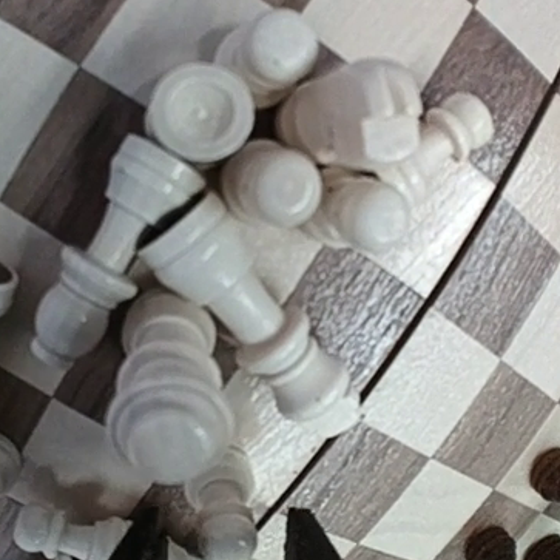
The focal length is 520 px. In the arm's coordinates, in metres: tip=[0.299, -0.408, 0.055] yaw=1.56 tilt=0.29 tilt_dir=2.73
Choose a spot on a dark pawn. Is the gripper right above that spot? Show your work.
Dark pawn: pixel (556, 474)
Spot straight below the gripper: (228, 531)
Error right in the image ≈ 0.096 m
Error up in the image ≈ -0.012 m (as if seen from straight overhead; perspective puts the point's pixel above the landing spot)
Image right, in the arm's axes = (cos(yaw), sin(yaw)) = (cos(1.56), sin(1.56)) = (0.011, 1.000)
Image up, in the arm's axes = (-sin(yaw), cos(yaw)) = (-1.000, 0.011)
Move = error right * image right + error up * image up = 0.096 * (0.011, 1.000) + (-0.012) * (-1.000, 0.011) = (0.013, 0.096) m
New position = tip + move = (0.299, -0.408) + (0.013, 0.096) = (0.312, -0.312) m
Distance to move = sqrt(0.013^2 + 0.096^2) = 0.097 m
Lined up (within 0.02 m)? 0.097 >= 0.02, so no
